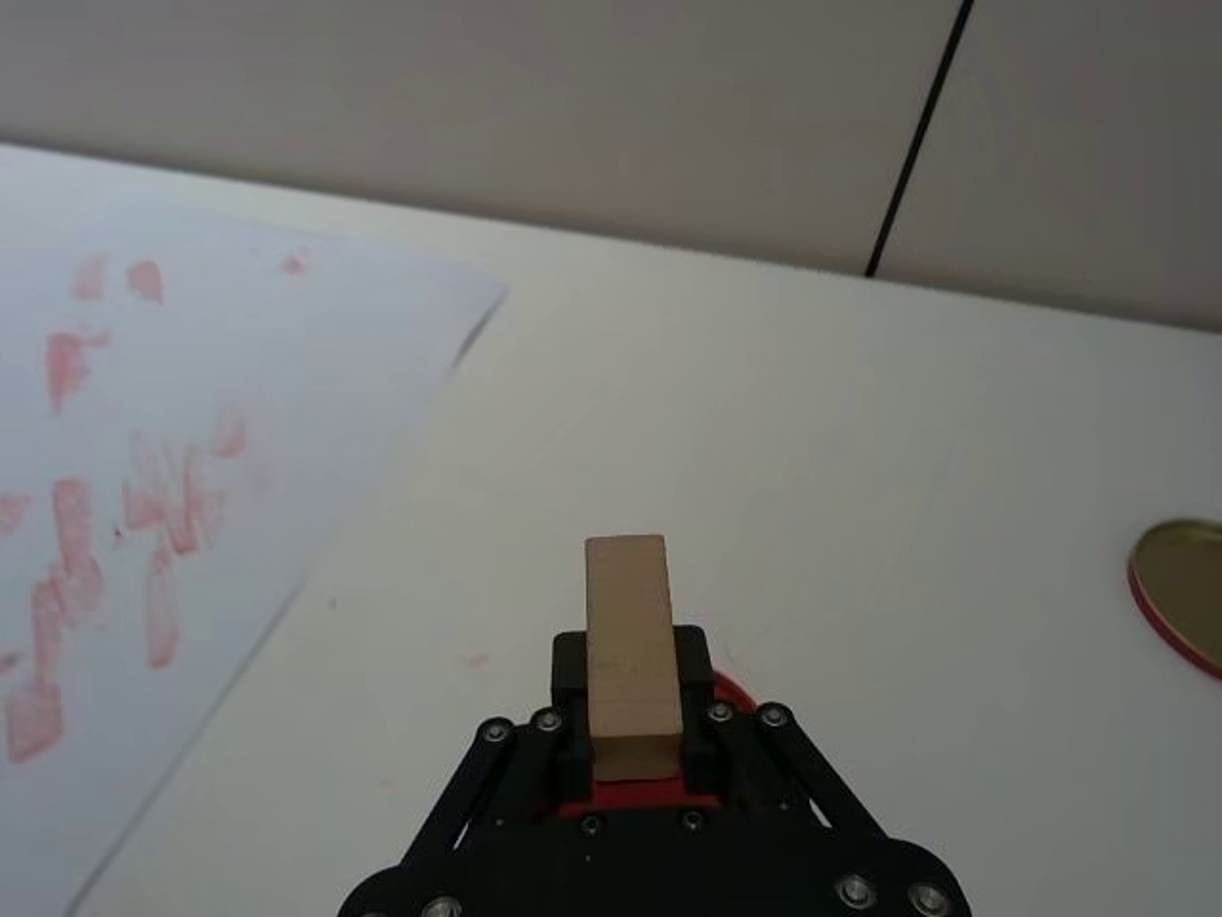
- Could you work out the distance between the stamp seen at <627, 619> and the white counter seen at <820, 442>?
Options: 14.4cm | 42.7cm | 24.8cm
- 14.4cm
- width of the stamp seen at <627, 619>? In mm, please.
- 19mm
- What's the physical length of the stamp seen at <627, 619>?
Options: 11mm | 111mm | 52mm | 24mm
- 52mm
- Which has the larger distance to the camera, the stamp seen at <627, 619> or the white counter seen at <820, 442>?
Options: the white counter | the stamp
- the white counter
